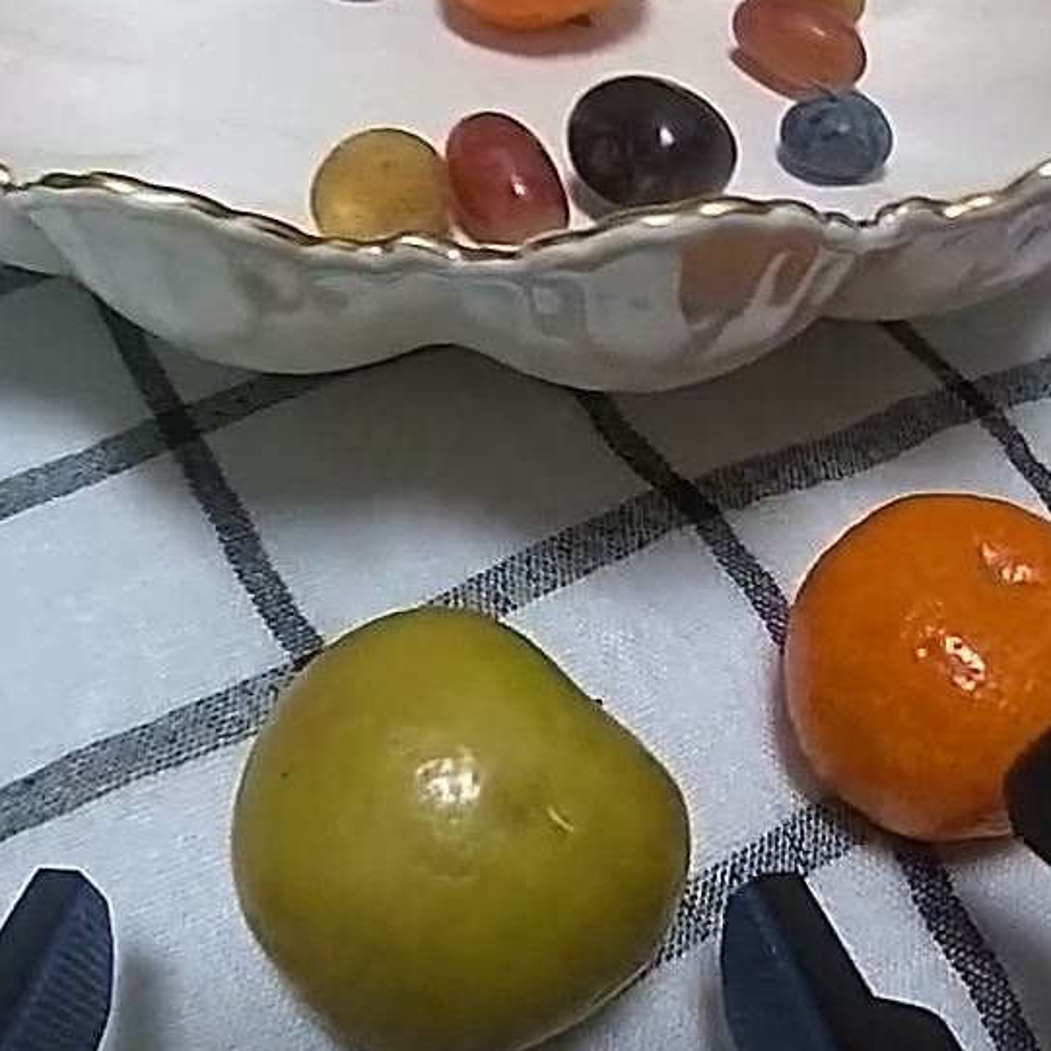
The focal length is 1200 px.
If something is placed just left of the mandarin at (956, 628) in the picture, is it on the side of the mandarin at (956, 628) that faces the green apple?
yes
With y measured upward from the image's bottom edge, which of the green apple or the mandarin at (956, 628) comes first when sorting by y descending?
the mandarin
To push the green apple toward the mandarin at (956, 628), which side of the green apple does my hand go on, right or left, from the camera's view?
left
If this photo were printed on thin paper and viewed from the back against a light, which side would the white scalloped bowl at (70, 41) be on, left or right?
right
